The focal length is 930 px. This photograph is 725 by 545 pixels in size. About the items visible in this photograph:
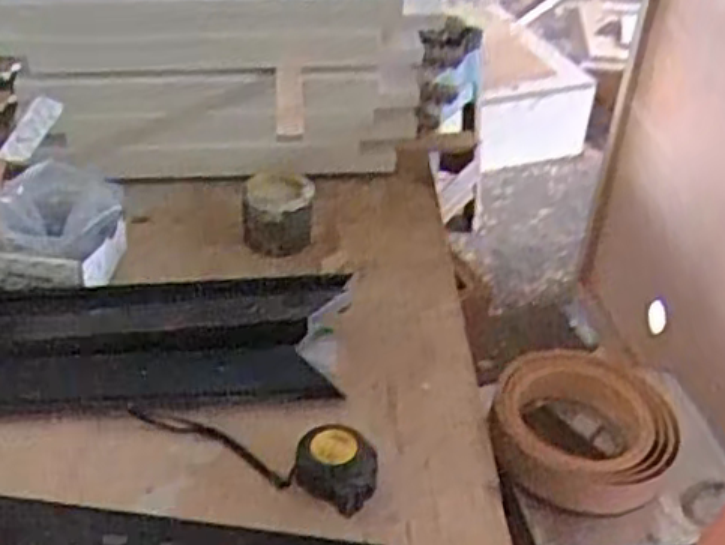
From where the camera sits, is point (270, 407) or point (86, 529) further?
point (270, 407)

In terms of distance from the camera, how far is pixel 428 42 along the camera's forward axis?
3.377ft

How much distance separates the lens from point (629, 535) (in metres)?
0.877

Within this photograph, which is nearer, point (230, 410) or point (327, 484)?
point (327, 484)

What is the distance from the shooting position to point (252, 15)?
0.982 meters

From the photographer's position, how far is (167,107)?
1.006 m

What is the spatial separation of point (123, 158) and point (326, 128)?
228 millimetres

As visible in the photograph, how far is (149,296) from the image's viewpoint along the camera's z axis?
79.9 cm

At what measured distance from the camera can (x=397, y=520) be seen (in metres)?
0.684

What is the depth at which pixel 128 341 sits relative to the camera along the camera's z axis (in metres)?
0.767

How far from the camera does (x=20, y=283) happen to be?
828 mm

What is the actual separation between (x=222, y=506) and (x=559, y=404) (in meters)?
0.443

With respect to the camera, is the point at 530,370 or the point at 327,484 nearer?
the point at 327,484

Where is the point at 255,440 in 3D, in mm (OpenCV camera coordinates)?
(-89, 141, 771)

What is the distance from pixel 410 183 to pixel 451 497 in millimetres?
432

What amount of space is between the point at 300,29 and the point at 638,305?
101.0 cm

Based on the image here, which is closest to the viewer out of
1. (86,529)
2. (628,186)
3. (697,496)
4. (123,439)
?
(86,529)

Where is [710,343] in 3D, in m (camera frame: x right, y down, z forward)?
(0.611, 0.127, 1.705)

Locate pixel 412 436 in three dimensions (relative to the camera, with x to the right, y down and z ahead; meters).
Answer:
(0.041, 0.136, 0.775)

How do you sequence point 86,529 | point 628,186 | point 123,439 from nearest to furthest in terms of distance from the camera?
point 86,529, point 123,439, point 628,186

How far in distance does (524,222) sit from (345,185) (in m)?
1.367

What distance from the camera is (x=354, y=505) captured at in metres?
0.686

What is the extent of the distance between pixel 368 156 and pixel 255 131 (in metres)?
0.129
